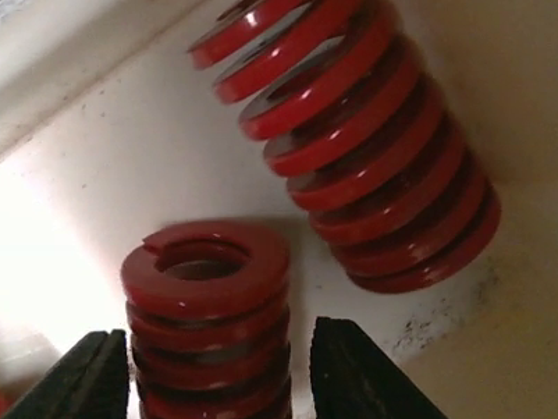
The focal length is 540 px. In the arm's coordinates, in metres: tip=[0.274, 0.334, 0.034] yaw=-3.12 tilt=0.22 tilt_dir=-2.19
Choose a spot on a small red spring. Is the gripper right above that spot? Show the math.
Small red spring: pixel (354, 124)
Where the gripper would land: (211, 351)
Error right in the picture ≈ 0.021 m
Error up in the picture ≈ 0.042 m
Picture right, in the arm's axes = (cos(yaw), sin(yaw)) = (cos(-3.12), sin(-3.12)) = (-1.000, -0.022)
Picture up, in the arm's axes = (-sin(yaw), cos(yaw)) = (0.022, -1.000)
Move = error right × picture right + error up × picture up = 0.021 × (-1.000, -0.022) + 0.042 × (0.022, -1.000) = (-0.020, -0.042) m
Target = tip + move = (0.274, 0.334) + (-0.020, -0.042) = (0.254, 0.292) m
Length of the move = √((-0.020)² + (-0.042)²) = 0.047 m
Lined up (within 0.02 m)? 0.047 ≥ 0.02, so no
